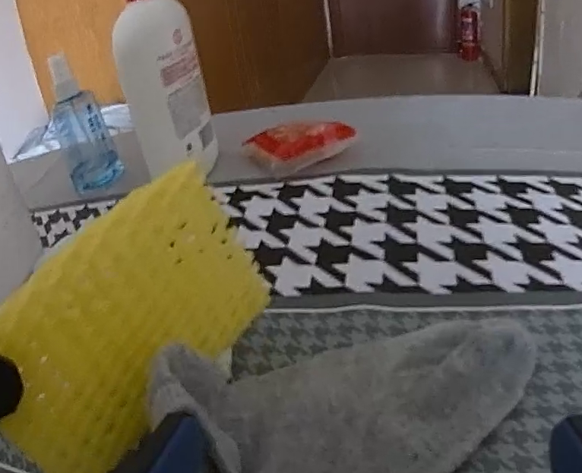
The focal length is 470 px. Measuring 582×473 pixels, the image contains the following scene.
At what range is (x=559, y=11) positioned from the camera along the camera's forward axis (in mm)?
1356

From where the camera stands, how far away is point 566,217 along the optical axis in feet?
0.773

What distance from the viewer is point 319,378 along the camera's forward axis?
0.582 ft

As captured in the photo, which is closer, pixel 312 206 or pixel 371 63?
pixel 312 206

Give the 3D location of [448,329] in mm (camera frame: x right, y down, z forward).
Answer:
(62, 37, 174)

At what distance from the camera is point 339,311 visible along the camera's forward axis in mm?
210

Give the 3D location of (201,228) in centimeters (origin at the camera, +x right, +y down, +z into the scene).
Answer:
(-3.2, -0.3, 16.6)

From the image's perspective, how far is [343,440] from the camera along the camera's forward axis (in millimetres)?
152

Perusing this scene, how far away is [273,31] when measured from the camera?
2.261 m

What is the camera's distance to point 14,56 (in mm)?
1341

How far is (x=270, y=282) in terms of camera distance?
0.238m

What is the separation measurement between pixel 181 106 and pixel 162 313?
20.4 centimetres

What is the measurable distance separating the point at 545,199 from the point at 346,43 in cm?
366.4

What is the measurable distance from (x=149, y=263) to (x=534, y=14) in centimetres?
269.0

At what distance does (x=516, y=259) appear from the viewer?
21.5 centimetres

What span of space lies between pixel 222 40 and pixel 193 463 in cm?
179.3

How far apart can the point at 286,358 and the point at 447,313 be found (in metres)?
0.074

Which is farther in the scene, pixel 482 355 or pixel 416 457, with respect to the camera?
pixel 482 355

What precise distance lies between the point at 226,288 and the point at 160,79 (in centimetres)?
18.8

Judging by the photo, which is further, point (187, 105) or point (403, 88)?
point (403, 88)

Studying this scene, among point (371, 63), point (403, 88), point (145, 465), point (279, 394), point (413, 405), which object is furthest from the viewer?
point (371, 63)

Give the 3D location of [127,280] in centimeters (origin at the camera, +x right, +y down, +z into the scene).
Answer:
(-5.4, 1.3, 14.5)

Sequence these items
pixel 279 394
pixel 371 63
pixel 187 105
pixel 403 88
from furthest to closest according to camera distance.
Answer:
pixel 371 63
pixel 403 88
pixel 187 105
pixel 279 394
